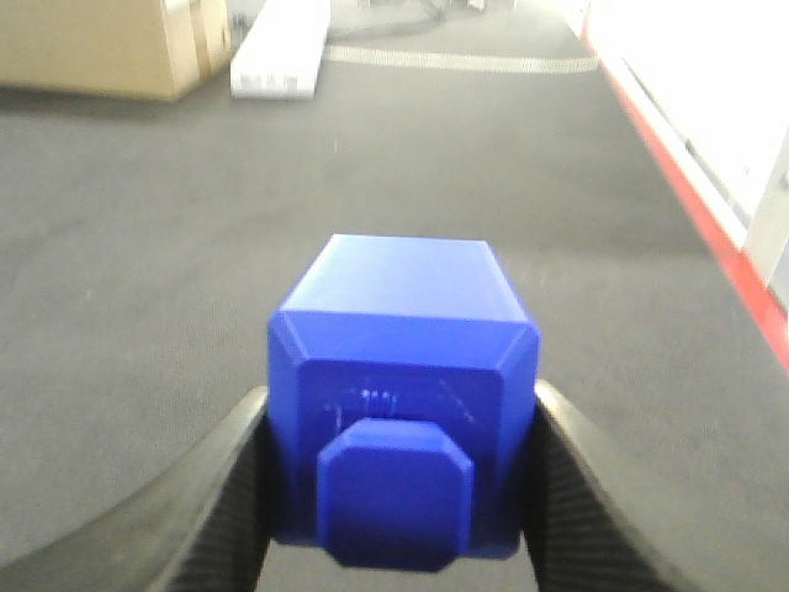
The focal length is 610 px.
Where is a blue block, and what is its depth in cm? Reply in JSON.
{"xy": [401, 327], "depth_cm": 10.8}
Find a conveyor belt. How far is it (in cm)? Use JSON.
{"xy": [147, 236], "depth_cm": 65.1}
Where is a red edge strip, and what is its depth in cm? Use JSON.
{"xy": [708, 215], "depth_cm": 73.1}
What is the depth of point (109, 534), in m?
0.075
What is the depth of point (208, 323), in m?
0.530
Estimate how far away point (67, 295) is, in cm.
55.9
